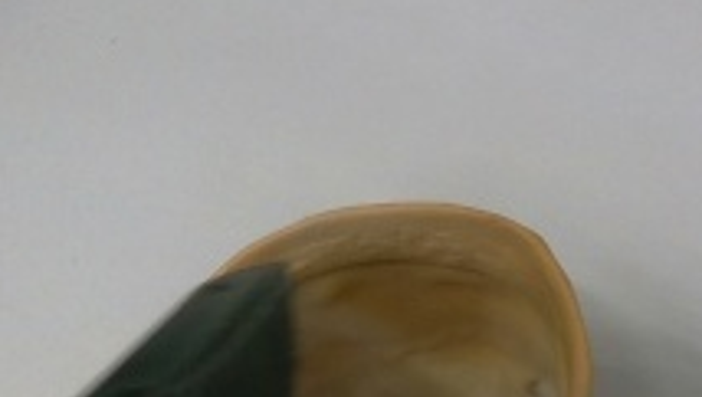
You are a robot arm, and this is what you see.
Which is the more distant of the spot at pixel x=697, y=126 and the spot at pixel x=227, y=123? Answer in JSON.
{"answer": "spot at pixel x=227, y=123"}
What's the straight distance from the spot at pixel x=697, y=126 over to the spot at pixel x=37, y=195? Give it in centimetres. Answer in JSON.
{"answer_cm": 24.3}
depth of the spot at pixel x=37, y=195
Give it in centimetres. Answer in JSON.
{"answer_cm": 29.6}
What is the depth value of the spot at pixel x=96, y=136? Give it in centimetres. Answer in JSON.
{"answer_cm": 30.8}
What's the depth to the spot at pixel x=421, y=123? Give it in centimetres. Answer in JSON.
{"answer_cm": 26.1}
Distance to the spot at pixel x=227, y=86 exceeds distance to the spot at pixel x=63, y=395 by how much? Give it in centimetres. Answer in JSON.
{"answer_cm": 7.2}
